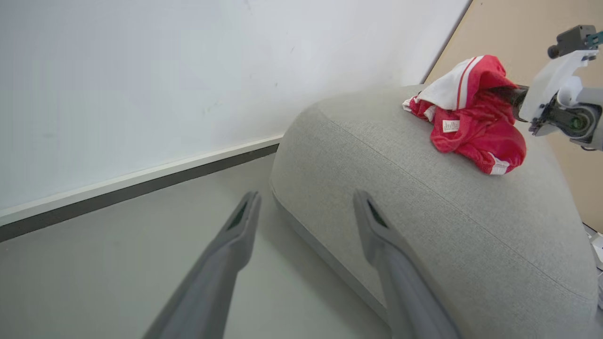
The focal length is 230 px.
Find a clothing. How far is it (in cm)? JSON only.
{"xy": [471, 122], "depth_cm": 36.3}
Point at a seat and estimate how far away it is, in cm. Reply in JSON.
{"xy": [415, 221], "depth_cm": 32.9}
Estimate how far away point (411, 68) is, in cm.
121.5
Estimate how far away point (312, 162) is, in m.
0.417
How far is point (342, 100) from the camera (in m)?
0.446
